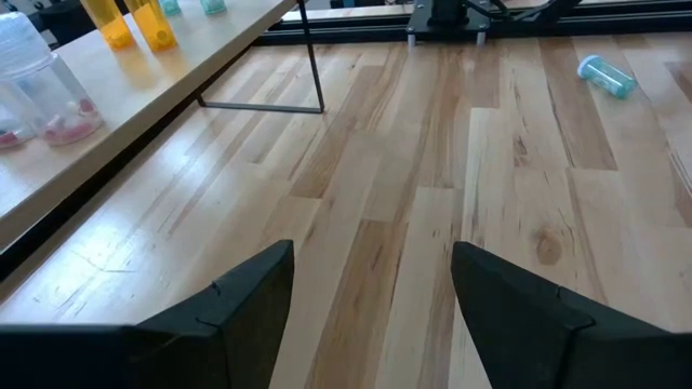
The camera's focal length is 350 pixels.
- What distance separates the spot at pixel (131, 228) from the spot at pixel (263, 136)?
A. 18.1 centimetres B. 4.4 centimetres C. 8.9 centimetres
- A
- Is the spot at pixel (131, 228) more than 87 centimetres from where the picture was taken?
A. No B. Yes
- A
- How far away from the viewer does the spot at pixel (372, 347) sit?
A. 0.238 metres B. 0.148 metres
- A
